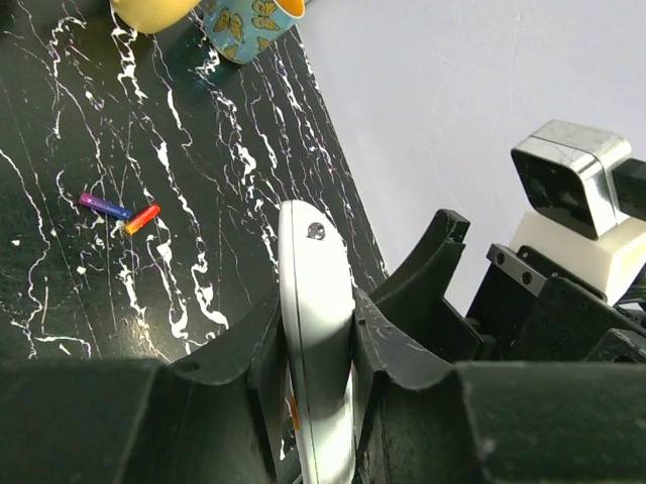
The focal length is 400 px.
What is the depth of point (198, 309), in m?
0.402
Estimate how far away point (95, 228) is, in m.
0.343
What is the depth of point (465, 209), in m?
0.700
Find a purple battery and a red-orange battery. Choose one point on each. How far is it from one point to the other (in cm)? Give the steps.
Purple battery: at (97, 204), depth ≈ 34.2 cm
Red-orange battery: at (148, 214), depth ≈ 37.8 cm
Offset across the image ≈ 3.0 cm
Depth offset = 37.8 − 34.2 = 3.6 cm
Distance = √(offset across the image² + depth offset²) = √(3.0² + 3.6²) = 4.7 cm
